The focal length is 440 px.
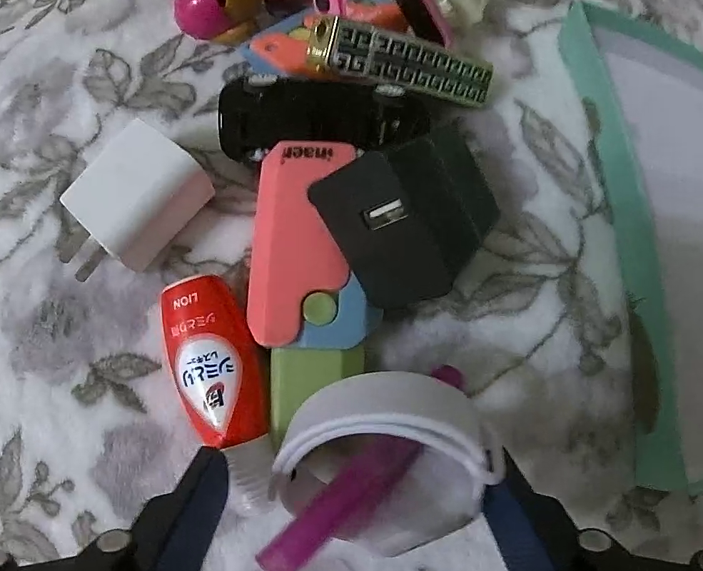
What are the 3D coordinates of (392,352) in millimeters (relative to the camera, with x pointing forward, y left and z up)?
(144, -14, -22)

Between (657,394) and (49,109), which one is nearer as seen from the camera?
(657,394)

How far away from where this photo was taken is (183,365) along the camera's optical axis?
0.393ft

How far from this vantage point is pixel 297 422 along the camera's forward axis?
0.333 feet

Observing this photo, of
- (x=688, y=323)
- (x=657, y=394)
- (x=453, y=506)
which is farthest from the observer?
(x=688, y=323)

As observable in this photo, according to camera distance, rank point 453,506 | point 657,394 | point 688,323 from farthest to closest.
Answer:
point 688,323 → point 657,394 → point 453,506

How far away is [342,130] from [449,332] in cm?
7.8

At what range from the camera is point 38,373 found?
0.134 metres

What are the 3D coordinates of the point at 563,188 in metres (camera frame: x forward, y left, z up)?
(0.168, -0.089, 0.043)

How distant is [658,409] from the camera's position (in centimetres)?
12.3

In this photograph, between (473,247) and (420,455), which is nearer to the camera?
(420,455)

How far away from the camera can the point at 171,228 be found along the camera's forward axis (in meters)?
0.143

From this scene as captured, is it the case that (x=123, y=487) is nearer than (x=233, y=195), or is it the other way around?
(x=123, y=487)

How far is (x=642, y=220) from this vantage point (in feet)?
0.450

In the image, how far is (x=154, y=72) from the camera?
0.175 metres

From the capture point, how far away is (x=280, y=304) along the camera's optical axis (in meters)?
0.128

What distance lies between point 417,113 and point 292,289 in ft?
0.237

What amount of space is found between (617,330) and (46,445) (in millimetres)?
226

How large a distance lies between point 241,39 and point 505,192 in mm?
135

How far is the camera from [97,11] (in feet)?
0.579

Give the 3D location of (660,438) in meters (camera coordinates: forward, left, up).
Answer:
(0.120, -0.111, -0.050)

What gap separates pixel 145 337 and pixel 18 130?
0.140 meters

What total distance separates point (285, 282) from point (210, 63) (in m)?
0.123
